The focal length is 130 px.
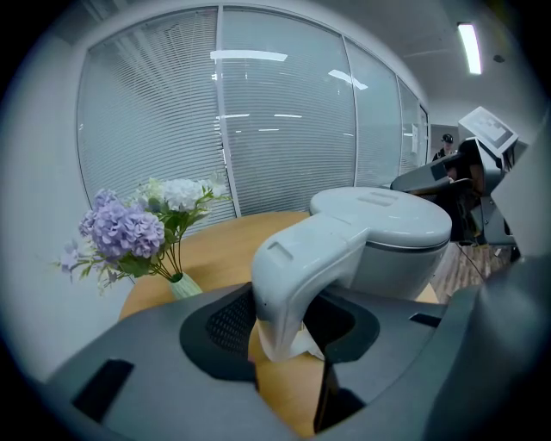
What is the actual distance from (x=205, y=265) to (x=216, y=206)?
444 millimetres

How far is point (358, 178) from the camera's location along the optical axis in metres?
1.069

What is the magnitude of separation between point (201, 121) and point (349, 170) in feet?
3.732

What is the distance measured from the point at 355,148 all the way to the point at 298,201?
71.3 centimetres

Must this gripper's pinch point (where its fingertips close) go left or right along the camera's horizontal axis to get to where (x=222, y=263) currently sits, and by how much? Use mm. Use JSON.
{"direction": "left", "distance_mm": 185}

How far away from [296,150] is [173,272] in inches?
35.98

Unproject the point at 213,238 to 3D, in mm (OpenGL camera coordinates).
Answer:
(-284, -84, -561)

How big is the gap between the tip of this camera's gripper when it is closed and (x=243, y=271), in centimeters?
29.5

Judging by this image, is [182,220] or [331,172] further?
[331,172]

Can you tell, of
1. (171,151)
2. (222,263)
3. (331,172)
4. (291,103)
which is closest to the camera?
(222,263)

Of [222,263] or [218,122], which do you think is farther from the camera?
[218,122]

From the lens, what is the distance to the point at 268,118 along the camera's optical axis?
0.654 metres

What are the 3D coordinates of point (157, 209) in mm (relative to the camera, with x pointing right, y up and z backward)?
(-149, 13, -130)

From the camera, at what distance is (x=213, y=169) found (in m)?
0.666

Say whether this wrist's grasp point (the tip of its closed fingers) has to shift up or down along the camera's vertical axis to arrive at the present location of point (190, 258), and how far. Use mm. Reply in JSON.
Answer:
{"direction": "down", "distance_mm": 95}

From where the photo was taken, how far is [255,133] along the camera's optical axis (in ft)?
2.198

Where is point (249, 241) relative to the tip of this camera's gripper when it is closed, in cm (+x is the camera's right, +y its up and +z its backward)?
(-11.5, -3.4, -40.5)

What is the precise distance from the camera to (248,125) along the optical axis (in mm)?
637

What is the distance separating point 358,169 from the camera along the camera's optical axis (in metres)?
1.030

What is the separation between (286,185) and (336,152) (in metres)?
0.500

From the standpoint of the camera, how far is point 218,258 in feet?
1.407

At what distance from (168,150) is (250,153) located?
0.459m

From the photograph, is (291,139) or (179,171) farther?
(291,139)

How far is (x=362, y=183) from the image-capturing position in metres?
1.111

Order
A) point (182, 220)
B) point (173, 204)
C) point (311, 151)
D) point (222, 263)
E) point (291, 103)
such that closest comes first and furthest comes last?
point (173, 204) → point (182, 220) → point (222, 263) → point (291, 103) → point (311, 151)

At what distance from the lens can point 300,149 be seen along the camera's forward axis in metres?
0.798

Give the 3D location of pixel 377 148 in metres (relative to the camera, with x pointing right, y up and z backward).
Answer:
(1.038, 0.730, -1.026)
